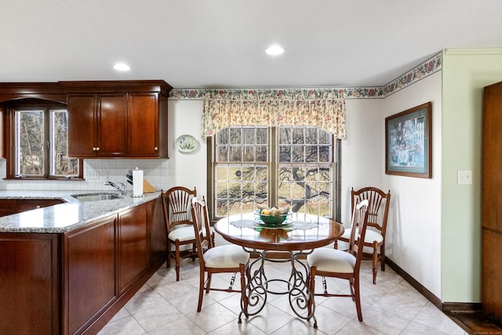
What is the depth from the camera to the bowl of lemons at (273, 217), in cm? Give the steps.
Edges: (257, 211), (289, 211)
True size across the line of sight: about 29.0 cm
Size in pixels = 289 - 257 = 32 px
Focal length: about 270 px
Distance from the camera = focal length * true size / size in pixels = 270 * 29.0 / 32 = 244.7 cm
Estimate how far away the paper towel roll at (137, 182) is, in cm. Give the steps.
Edges: (137, 168), (137, 197)
True size across the line of sight: about 33.6 cm
Size in pixels = 197 - 168 = 29 px
Distance from the camera = focal length * true size / size in pixels = 270 * 33.6 / 29 = 312.8 cm
